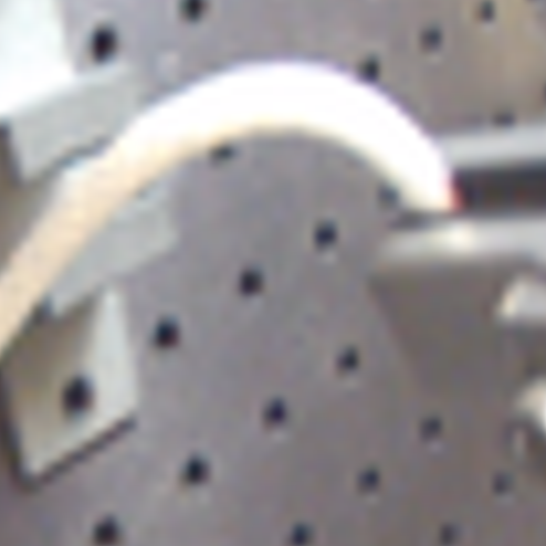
The range from the camera to the grey clip located at (5, 47) is twenty-one centimetres.
The image puts the point at (351, 456) at a depth of twenty-seven centimetres.
Seen from the camera, the point at (5, 89) lies at a depth of twenty-one centimetres.
The segment joining the point at (351, 456) and the grey clip located at (5, 47) has a length of twelve centimetres.
Of the point at (540, 68) and the point at (225, 519), the one sitting further away is the point at (540, 68).
From the camera's viewpoint, the farther of the point at (183, 204) and the point at (456, 530) is the point at (456, 530).
The depth of the point at (78, 393) is twenty-two centimetres.
